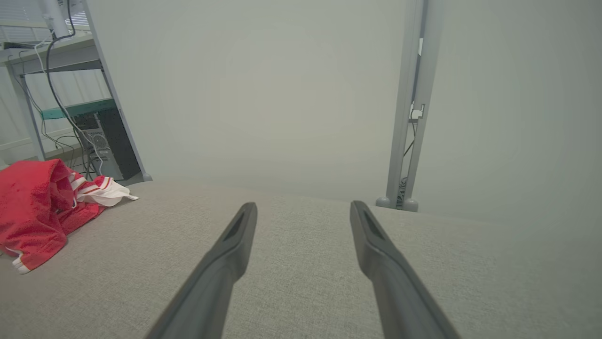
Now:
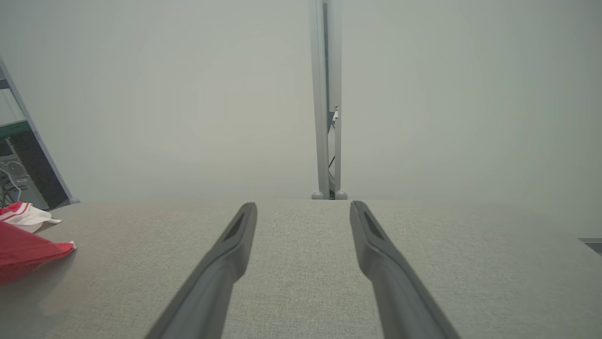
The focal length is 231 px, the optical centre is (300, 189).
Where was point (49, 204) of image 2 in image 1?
[124, 175]
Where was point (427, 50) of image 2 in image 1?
[550, 45]
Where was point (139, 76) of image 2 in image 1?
[218, 62]
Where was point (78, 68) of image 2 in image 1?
[163, 51]
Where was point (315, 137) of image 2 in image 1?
[392, 137]
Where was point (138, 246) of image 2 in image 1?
[211, 238]
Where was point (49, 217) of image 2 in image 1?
[127, 193]
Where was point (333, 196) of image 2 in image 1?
[400, 203]
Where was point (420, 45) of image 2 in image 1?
[541, 39]
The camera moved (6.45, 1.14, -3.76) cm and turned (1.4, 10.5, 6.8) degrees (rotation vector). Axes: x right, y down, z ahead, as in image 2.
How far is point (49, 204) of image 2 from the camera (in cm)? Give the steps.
Match in image 1: (124, 175)
Lens distortion: too large to triangulate
Estimated depth ≈ 118.8 cm
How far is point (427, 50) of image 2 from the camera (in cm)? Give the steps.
Match in image 1: (550, 45)
Lens distortion: too large to triangulate
Estimated depth ≈ 54.5 cm
